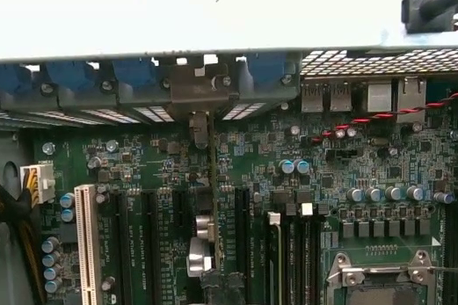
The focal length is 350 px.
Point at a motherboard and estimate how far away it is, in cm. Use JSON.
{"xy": [254, 210], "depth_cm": 23.2}
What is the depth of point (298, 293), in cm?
23.5
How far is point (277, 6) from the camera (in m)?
0.08
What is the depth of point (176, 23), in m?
0.08
